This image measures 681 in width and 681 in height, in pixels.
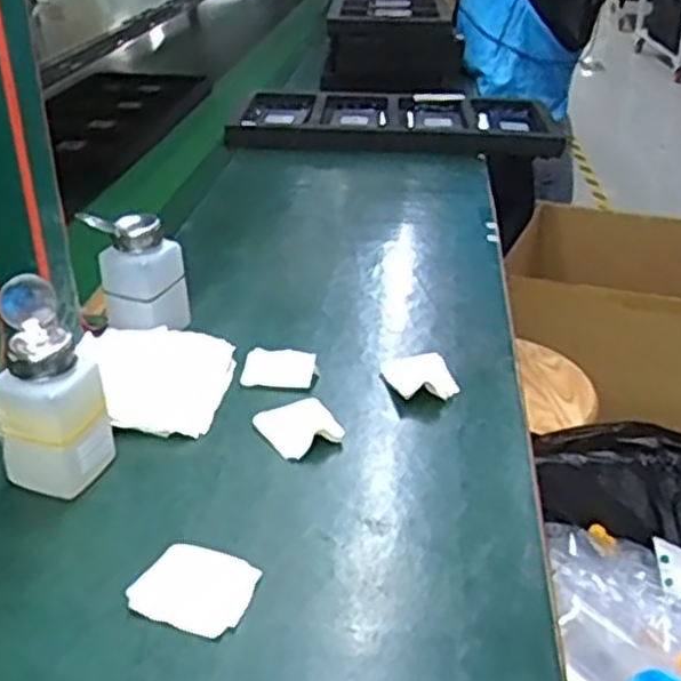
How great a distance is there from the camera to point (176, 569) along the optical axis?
47.7 cm

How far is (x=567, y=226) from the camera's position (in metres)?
1.56

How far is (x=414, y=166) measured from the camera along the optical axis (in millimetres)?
1097

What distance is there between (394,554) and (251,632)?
95 millimetres

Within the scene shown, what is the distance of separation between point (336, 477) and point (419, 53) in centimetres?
96.8

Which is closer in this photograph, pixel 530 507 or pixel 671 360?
pixel 530 507

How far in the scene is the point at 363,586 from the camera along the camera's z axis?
47.3cm

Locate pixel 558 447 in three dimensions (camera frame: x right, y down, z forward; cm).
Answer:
(21.1, 10.3, 81.5)

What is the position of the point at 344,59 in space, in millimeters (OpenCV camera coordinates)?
(7, -473, 1410)

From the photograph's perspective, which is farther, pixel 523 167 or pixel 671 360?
pixel 523 167

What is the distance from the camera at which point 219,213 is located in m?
0.94

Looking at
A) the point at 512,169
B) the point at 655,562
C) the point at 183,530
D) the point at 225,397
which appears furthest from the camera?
the point at 512,169

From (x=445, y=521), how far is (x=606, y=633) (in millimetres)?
234

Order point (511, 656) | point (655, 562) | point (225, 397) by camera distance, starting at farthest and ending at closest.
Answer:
point (655, 562) > point (225, 397) > point (511, 656)

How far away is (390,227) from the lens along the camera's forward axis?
914 millimetres

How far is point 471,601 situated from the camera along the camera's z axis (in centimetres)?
46.8

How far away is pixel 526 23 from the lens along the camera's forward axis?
4.792 feet

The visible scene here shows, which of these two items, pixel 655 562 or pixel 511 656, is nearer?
pixel 511 656

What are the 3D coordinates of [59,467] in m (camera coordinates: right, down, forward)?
(-0.173, 0.079, 0.528)

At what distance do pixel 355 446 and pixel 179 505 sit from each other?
12.6cm

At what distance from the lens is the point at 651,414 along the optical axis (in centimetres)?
138.8

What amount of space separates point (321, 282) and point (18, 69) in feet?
1.13

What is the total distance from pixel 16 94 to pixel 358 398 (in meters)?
0.31
